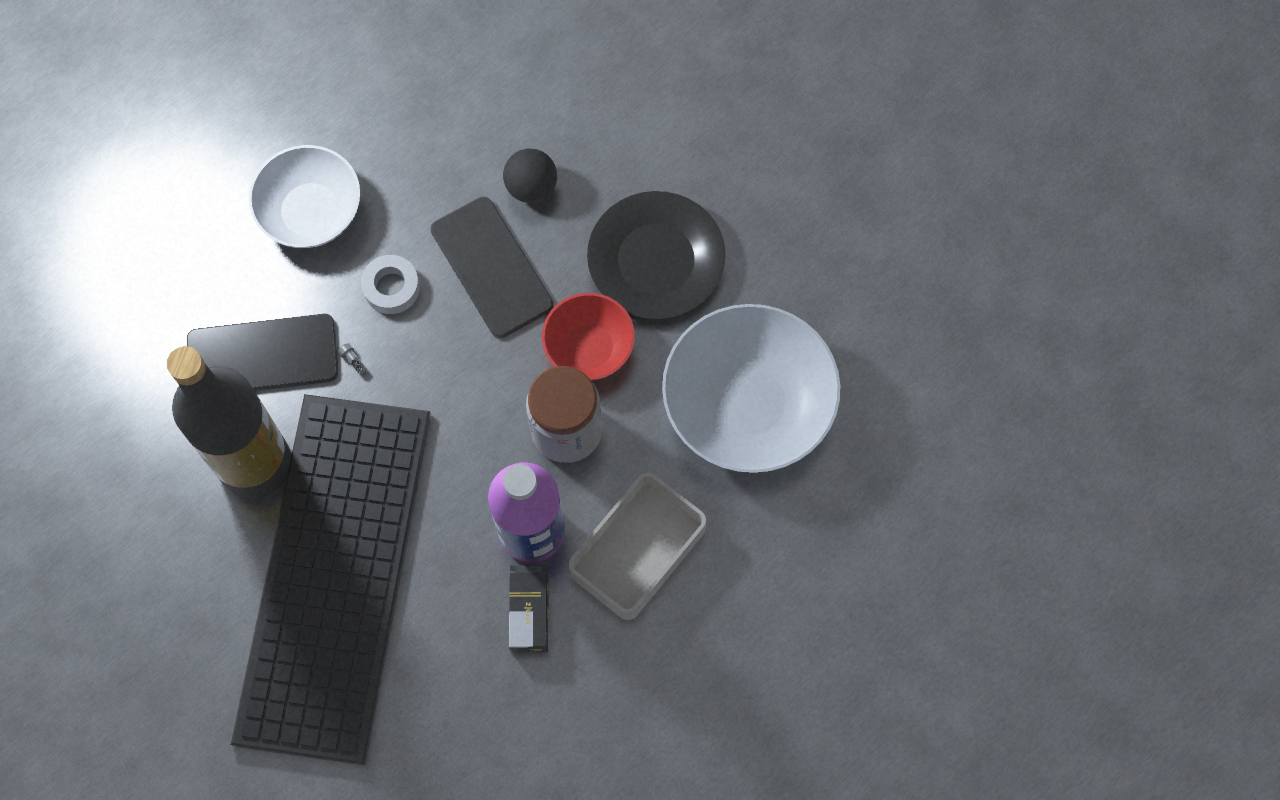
(1) Next: the bowl near (304,196) or the bottle near (227,425), which is closer to the camera?
Solution: The bottle is nearer the lens.
(2) Along the viewing direction, how far away is the bolt near (351,357)? Report lengths in m.
Solution: I'd estimate 1.94 m.
(3) what is distance of point (483,169) to the camera
Report lengths in m.
Solution: Depth: 2.02 m.
(4) How far away does point (558,304) sit from the point where this was shot? Report lengths in m.
Solution: The camera is 1.93 m from point (558,304).
(5) What's the spatial distance between the bolt near (351,357) and the bottle near (227,425)? Report lengths in m.
Solution: Somewhere around 0.24 m.
(6) What is the distance between point (754,477) and the bowl near (304,196), measured point to point? Report lengths in m.
Solution: Approximately 0.56 m.
(7) What's the as-the-crow-flies distance from point (56,63) to point (558,304)? Report lengths in m.
Solution: Best guess: 0.63 m.
